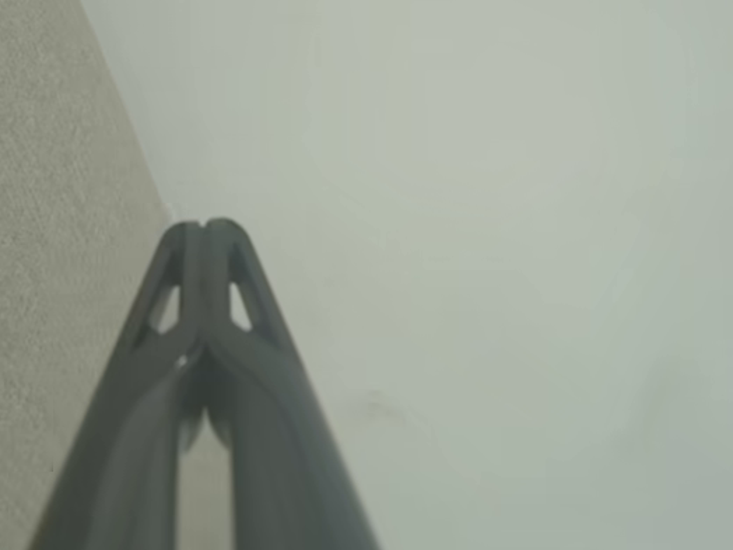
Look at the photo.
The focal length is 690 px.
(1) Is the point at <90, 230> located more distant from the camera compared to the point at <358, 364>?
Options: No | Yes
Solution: No
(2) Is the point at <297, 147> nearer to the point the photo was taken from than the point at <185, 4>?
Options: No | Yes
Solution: No
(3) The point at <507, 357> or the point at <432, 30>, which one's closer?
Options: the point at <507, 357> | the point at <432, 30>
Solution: the point at <432, 30>
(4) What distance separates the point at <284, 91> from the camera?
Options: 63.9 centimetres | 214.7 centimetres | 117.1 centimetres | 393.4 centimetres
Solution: 63.9 centimetres
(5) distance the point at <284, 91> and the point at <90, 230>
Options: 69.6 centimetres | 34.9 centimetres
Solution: 34.9 centimetres
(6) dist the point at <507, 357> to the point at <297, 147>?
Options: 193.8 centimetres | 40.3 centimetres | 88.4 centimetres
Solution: 40.3 centimetres
